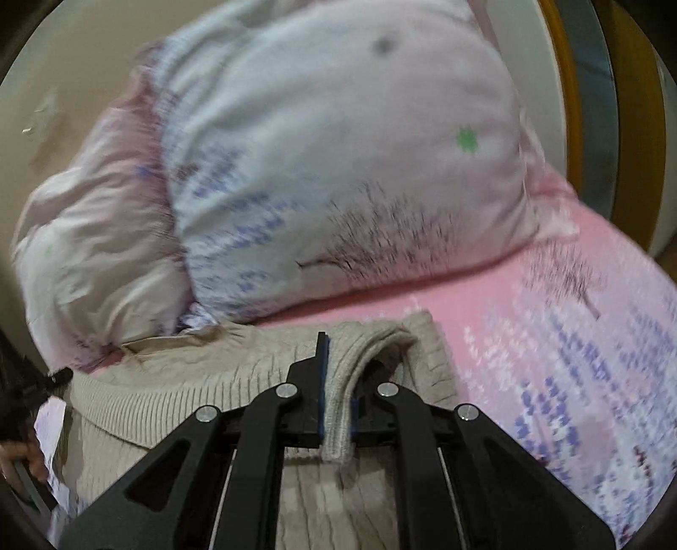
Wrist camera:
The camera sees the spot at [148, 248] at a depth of 24 centimeters.
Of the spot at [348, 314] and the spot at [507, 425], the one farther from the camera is the spot at [348, 314].
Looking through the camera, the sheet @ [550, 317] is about 17 centimeters away.
